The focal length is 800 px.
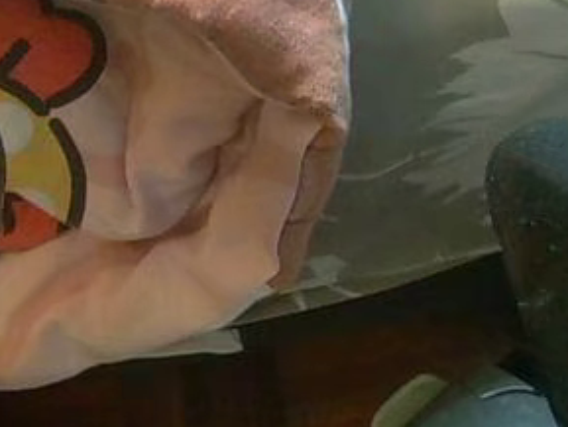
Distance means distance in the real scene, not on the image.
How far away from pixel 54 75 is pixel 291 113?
0.240 ft

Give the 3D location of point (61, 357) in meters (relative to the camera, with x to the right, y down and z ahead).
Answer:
(-0.067, 0.043, 0.235)

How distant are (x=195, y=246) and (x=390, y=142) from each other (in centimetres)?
7.8

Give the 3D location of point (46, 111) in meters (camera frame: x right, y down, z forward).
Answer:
(-0.062, -0.026, 0.199)

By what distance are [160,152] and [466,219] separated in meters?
0.15

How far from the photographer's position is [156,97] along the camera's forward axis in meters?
0.19

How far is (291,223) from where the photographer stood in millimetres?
185

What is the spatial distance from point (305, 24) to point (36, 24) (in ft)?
0.26

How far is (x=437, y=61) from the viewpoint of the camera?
22.8 centimetres

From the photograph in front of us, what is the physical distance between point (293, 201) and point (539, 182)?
0.291 ft

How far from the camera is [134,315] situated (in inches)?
8.88

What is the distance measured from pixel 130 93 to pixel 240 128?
3.2 centimetres

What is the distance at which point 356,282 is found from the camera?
0.35m

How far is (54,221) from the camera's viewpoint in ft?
0.74

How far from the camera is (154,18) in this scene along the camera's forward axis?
0.16 m

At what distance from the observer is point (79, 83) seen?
198mm

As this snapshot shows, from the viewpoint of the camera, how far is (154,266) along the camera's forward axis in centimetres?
22.2

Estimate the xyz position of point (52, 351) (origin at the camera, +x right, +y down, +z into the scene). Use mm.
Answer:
(-69, 41, 234)
